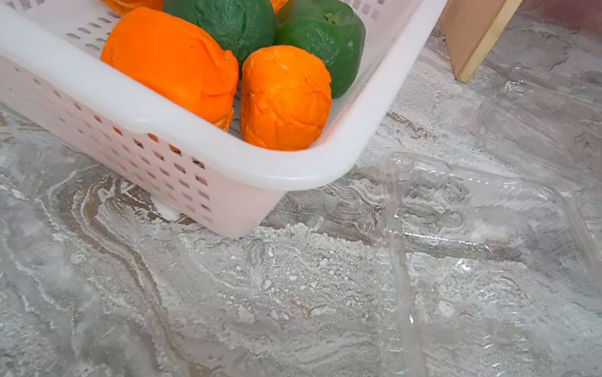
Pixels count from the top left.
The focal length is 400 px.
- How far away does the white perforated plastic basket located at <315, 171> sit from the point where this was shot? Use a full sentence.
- From where the picture was taken, the white perforated plastic basket located at <315, 171> is about 5.5 inches away.
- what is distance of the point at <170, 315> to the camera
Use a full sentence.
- The z-distance from the camera to the point at <170, 315> is 7.8 inches.
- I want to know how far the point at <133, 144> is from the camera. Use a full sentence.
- The picture puts the point at <133, 144> at a depth of 7.2 inches.
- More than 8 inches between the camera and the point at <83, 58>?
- nope
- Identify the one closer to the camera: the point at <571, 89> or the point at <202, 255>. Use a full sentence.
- The nearer to the camera, of the point at <571, 89> and the point at <202, 255>, is the point at <202, 255>.
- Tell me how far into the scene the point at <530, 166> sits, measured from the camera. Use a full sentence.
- Along the camera's viewing axis, the point at <530, 166> is 14.0 inches out.
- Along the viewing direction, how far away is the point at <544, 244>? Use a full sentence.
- Along the camera's viewing axis, the point at <544, 244> is 11.8 inches out.
